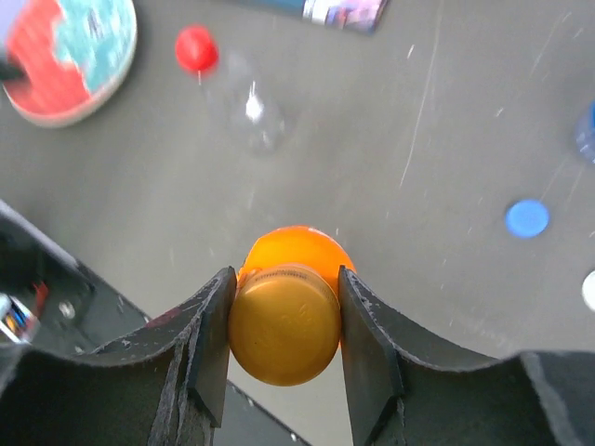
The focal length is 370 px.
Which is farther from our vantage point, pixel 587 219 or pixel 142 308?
pixel 142 308

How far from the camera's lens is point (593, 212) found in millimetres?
323

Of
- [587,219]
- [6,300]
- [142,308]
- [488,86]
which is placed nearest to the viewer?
[587,219]

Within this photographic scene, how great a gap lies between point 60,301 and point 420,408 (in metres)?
0.491

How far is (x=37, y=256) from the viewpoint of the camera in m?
0.442

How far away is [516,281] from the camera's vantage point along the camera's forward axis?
1.079 ft

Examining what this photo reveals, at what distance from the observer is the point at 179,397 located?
0.233 ft

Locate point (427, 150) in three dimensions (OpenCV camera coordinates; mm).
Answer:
(132, -77, 369)

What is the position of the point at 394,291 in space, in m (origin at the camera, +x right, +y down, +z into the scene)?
(0.094, 0.063, 0.354)

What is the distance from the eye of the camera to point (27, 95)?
49.9 cm

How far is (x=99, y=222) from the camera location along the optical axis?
1.488ft

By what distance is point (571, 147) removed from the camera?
33.7 cm

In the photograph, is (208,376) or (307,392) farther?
(307,392)

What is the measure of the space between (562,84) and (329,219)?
0.261 metres

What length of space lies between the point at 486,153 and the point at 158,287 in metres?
0.378

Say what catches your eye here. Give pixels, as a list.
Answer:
- slim clear bottle (246, 111)

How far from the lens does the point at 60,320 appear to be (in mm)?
432

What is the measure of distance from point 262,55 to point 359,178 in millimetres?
197
